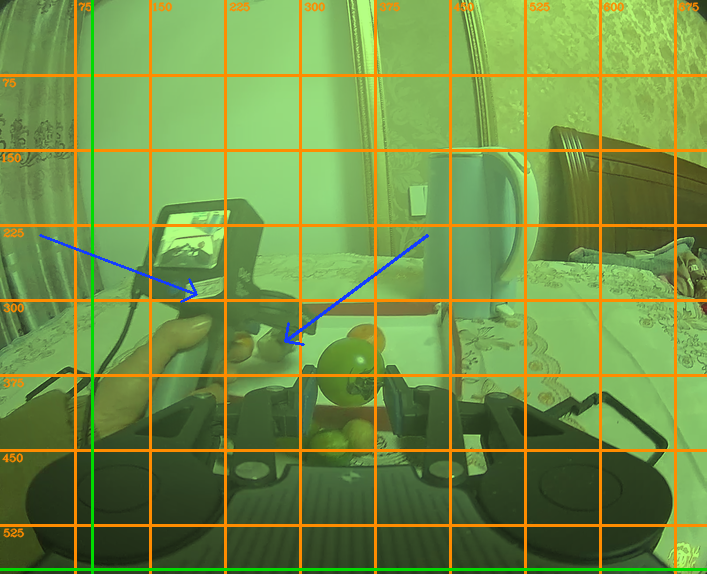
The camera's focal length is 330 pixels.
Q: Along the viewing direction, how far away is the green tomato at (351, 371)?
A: about 13.2 centimetres
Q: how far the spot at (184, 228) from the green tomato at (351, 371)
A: about 16.6 centimetres
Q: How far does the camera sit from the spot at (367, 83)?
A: about 81.4 centimetres
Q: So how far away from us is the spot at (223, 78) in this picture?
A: about 91.6 centimetres
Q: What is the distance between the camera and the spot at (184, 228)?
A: about 21.5 centimetres
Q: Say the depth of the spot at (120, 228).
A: about 113.2 centimetres
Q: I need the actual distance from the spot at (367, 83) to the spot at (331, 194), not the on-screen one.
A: about 38.5 centimetres
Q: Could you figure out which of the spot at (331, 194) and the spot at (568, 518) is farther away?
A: the spot at (331, 194)
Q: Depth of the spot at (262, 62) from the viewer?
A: about 89.2 centimetres
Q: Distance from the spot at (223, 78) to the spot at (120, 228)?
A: about 74.4 centimetres
